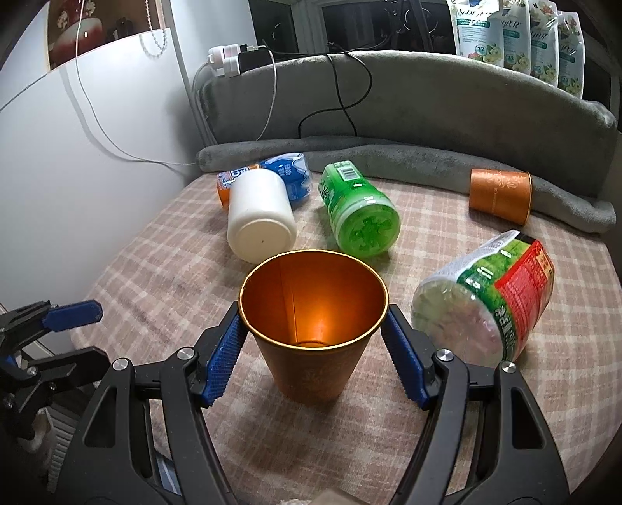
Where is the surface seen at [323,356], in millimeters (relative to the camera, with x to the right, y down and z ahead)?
(4, 43, 85)

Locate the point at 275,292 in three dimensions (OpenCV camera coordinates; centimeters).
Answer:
(-2.1, 2.7, 13.6)

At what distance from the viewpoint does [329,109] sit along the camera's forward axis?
12.90 inches

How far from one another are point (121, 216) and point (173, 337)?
1.108 ft

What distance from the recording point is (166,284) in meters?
0.248

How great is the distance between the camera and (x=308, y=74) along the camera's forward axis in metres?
0.311

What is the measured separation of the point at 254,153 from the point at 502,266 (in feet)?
1.358

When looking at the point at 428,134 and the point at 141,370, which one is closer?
the point at 141,370

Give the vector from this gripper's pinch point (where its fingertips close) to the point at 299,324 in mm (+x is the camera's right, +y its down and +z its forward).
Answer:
(-9, 15, 21)

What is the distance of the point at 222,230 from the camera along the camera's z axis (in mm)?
306

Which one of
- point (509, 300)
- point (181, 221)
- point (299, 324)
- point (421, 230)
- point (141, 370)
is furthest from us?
point (181, 221)

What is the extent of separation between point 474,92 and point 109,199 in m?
0.638

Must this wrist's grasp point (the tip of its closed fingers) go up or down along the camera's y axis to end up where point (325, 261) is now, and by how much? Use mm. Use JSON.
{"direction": "up", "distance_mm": 27}

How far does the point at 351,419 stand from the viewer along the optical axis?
5.07 inches

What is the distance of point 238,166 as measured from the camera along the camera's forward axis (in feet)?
1.422

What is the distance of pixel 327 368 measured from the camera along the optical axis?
9.5 cm

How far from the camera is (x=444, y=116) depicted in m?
0.269

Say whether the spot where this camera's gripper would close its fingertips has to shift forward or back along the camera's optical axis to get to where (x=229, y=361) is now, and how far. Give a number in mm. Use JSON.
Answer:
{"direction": "back", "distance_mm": 45}

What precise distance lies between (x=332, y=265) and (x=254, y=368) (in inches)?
4.23

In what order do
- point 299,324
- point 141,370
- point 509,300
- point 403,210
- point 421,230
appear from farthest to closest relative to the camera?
point 403,210
point 421,230
point 299,324
point 509,300
point 141,370

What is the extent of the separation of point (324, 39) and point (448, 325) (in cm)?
120.4

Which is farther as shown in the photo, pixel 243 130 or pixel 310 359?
pixel 243 130

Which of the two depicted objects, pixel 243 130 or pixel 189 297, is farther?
pixel 243 130

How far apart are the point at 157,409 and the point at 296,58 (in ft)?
1.655

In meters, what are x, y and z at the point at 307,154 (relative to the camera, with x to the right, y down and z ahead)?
(-0.007, -0.151, 0.377)

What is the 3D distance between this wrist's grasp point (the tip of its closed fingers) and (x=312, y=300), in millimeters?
16

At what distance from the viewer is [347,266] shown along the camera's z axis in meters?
0.132
